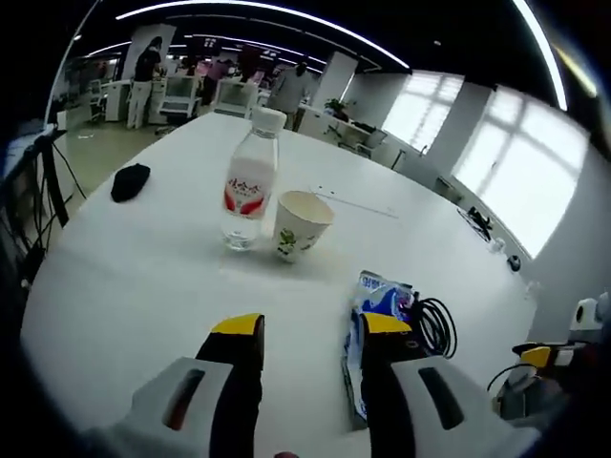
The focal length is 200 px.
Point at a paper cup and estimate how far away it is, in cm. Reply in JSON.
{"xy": [296, 223], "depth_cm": 22.9}
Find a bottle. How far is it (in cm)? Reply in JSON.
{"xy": [251, 176], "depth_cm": 18.8}
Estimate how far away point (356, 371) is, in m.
0.169
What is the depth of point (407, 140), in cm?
342.4
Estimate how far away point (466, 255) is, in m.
0.592
